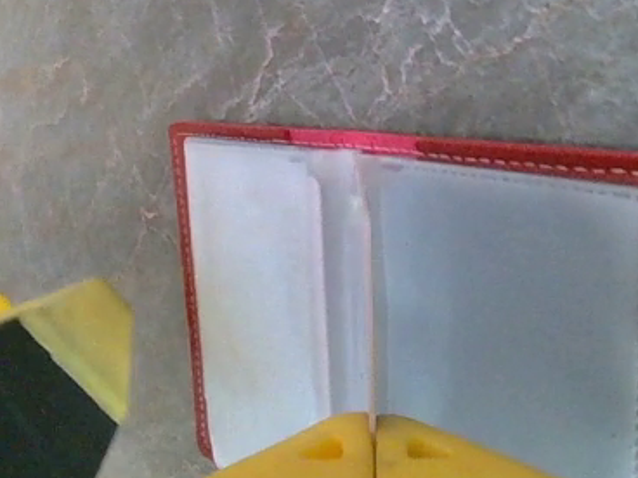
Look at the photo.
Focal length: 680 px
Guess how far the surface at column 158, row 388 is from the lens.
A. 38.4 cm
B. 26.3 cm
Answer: B.
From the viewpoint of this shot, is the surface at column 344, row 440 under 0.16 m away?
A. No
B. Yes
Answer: B.
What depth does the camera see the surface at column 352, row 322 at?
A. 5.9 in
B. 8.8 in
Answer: A.
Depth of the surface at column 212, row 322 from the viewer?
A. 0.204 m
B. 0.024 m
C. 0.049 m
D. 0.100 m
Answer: A.
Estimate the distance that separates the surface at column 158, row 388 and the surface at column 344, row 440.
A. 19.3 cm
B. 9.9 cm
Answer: A.
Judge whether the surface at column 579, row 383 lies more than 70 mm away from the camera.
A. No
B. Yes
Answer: B.
